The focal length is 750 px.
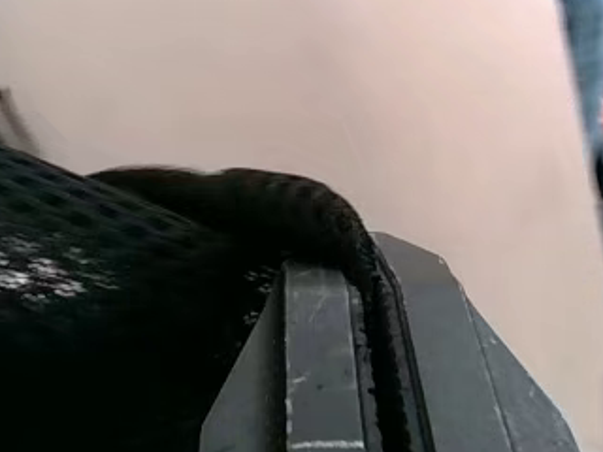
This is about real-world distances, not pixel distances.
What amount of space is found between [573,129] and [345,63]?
0.342 metres

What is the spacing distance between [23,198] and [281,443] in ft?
0.158

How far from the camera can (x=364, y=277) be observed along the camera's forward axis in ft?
0.244

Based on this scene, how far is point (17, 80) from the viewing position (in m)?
0.172

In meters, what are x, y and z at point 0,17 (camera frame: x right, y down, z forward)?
(-0.070, -0.049, 0.170)

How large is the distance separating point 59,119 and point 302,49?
121 millimetres

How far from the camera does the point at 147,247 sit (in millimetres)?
92

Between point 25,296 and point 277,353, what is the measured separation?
3.6cm

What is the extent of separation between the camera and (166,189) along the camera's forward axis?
102 mm

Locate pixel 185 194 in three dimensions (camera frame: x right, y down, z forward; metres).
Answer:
(-0.015, -0.004, 0.099)

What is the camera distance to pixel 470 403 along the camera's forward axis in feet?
0.200

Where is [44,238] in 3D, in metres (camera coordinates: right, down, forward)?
(-0.030, 0.001, 0.087)

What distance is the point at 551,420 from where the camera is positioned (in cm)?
6.2

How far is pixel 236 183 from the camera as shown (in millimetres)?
93

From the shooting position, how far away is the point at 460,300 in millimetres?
73

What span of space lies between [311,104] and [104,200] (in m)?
0.192

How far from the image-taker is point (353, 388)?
61 millimetres
